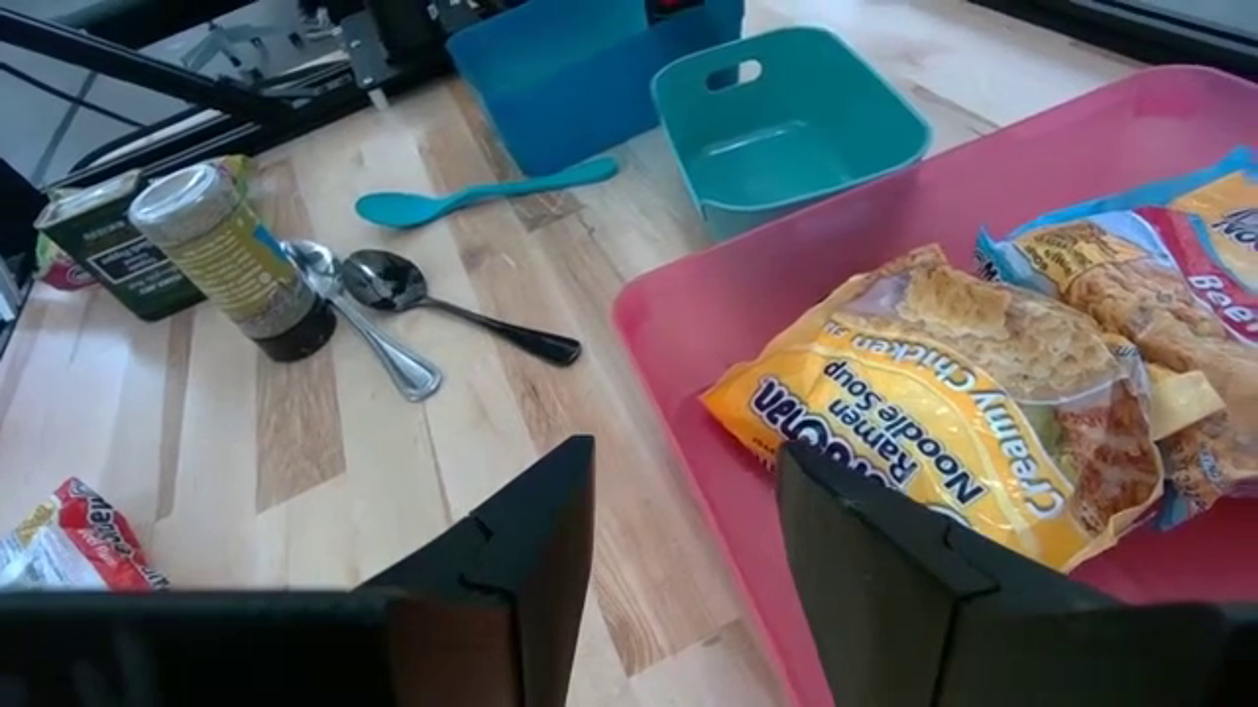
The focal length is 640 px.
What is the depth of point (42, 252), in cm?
45.4
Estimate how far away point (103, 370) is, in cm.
40.7
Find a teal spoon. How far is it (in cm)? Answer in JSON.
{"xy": [482, 193], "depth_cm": 42.6}
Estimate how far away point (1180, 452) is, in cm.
17.6
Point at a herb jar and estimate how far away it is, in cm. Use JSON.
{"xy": [219, 250], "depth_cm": 31.3}
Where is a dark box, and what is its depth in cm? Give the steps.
Position in the image: (97, 248)
Edges: (86, 189), (149, 320)
Size in the image = √((149 − 86)² + (320 − 189)²) = 145 px
Actual size ≈ 8.7 cm
Depth = focal length × actual size ÷ size in the image = 640 × 8.7 ÷ 145 = 38.4 cm
